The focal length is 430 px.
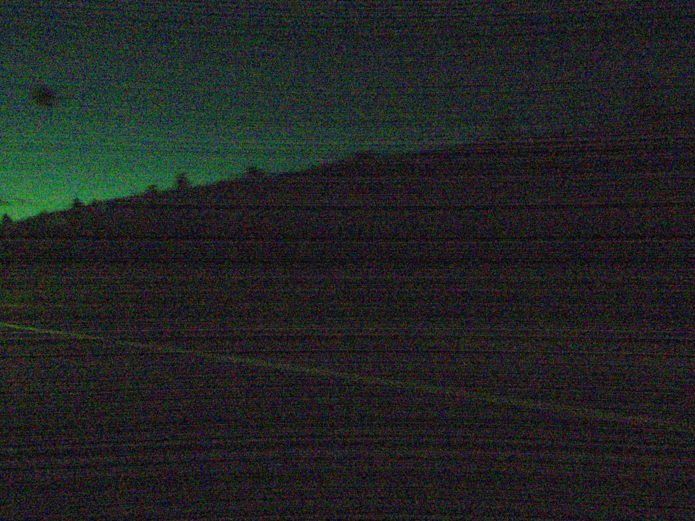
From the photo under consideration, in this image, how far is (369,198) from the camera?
24.8 meters

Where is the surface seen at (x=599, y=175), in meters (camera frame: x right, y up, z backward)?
(11.20, 3.64, -18.52)

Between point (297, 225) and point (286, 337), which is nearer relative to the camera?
point (286, 337)

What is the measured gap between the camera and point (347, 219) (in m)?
21.7

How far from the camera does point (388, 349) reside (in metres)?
8.18

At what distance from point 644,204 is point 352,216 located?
12821 mm

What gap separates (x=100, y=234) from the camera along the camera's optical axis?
32.4m

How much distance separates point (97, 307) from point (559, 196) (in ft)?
65.7

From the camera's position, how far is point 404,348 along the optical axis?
8208mm

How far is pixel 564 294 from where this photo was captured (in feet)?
38.6

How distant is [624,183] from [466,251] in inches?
284

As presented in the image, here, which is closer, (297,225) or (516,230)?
(516,230)

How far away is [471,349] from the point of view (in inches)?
322

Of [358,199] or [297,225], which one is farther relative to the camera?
[358,199]

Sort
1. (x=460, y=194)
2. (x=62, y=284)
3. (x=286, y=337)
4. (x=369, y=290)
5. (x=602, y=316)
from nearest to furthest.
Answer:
(x=286, y=337) → (x=602, y=316) → (x=369, y=290) → (x=460, y=194) → (x=62, y=284)

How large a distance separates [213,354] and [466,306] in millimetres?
7618

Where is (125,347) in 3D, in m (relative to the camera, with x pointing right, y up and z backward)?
(-4.45, -1.67, -8.74)

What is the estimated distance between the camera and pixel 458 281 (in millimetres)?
13925

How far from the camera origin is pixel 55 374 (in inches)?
255

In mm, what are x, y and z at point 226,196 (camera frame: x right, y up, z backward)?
(-13246, 6830, -47835)

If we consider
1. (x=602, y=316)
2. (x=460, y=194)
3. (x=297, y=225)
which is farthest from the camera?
(x=297, y=225)

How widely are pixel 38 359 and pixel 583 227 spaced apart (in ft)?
52.2

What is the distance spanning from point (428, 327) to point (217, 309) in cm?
766
